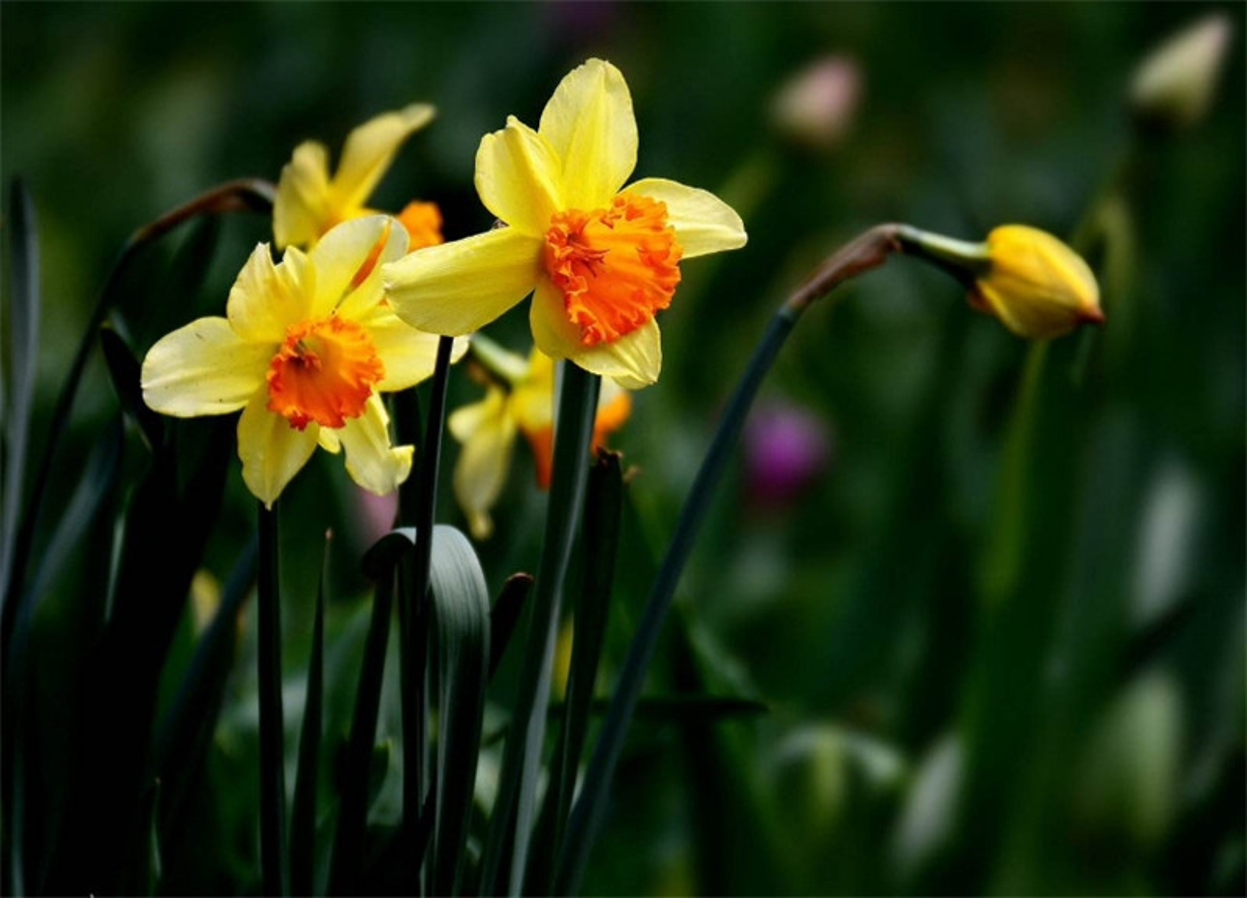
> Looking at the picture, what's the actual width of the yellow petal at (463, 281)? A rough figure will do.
0.02 m.
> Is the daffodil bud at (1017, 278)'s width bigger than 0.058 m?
No.
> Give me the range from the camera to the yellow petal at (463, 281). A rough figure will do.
0.55 m.
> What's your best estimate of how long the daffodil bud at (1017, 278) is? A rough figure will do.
0.06 m.
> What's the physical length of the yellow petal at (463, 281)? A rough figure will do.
0.04 m.
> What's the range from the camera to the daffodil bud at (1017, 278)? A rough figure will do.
0.61 m.
